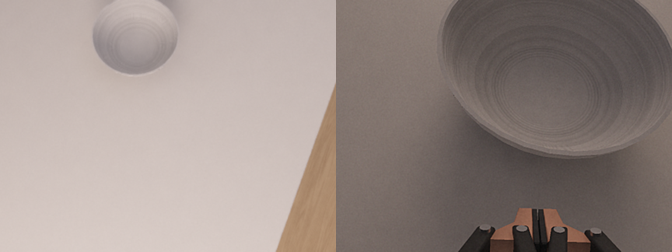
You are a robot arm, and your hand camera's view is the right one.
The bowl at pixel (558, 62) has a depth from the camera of 12.3 inches.
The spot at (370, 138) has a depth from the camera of 10.4 inches.
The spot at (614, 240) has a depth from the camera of 9.5 inches.
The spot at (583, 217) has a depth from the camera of 9.7 inches.
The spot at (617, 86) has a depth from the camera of 11.3 inches.
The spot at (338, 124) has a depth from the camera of 10.6 inches.
